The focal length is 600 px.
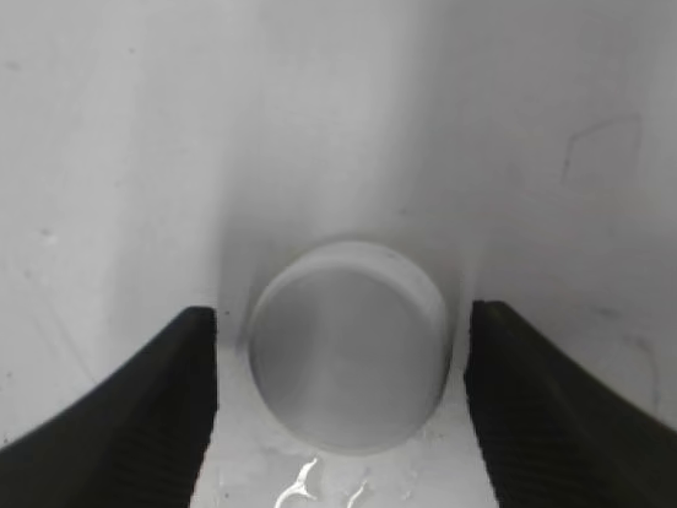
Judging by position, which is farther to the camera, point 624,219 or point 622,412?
point 624,219

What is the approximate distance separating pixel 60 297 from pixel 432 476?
0.087m

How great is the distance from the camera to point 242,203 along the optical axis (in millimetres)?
121

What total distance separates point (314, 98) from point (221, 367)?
0.193 ft

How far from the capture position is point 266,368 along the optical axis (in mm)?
122

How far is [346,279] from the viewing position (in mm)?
114

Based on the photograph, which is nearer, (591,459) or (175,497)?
(591,459)

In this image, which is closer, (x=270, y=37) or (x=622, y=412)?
(x=622, y=412)

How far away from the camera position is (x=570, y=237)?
0.367ft

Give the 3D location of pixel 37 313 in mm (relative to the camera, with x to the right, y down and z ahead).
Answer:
(-65, 13, 133)

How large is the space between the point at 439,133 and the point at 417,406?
0.174 ft

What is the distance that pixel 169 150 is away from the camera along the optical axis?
122 mm

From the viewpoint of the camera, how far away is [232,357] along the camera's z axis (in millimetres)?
128

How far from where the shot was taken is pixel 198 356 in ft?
0.354

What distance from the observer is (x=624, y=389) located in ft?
0.378

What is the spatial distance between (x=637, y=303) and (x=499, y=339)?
31 millimetres

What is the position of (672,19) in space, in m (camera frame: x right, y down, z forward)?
(0.058, -0.041, 0.103)

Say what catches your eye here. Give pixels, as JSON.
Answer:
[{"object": "white cap", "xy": [348, 342]}]
